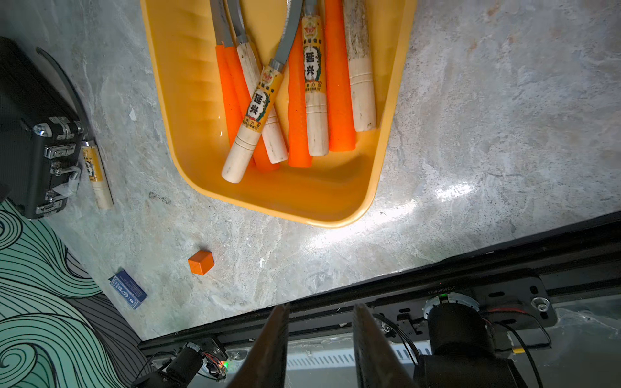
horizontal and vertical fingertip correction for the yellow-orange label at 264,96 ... 2.3 inches left, 2.7 inches up
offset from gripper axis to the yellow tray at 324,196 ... 0.3 inches right, 1.3 inches down
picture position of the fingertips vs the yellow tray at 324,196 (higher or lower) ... lower
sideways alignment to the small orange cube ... 8.4 inches left
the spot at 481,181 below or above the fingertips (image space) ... above
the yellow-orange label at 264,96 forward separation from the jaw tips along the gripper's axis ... 7.3 inches
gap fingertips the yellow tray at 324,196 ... 6.7 inches
